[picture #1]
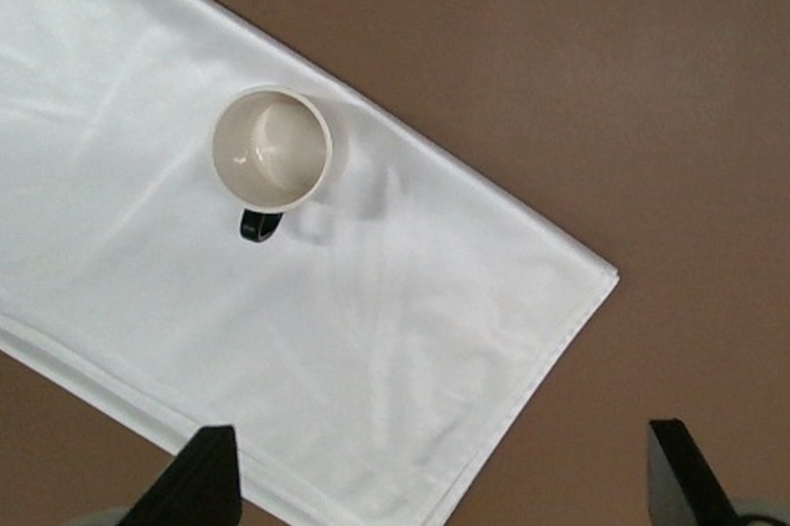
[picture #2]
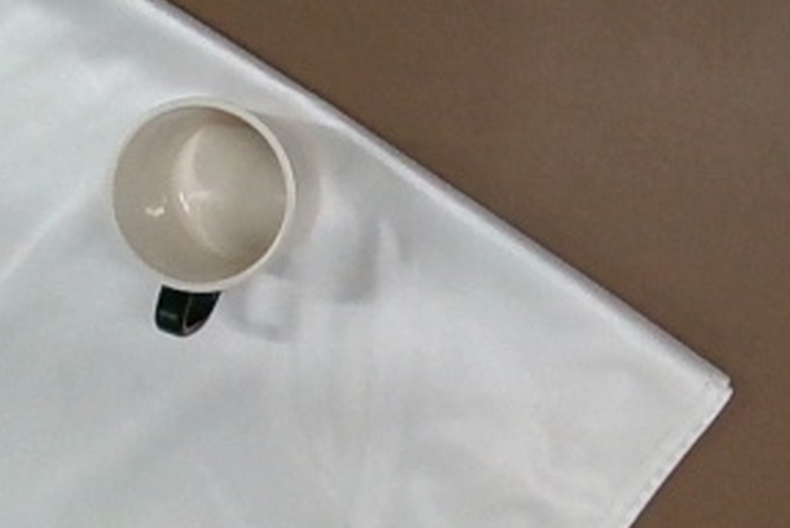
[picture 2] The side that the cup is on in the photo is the left.
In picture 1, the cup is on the left.
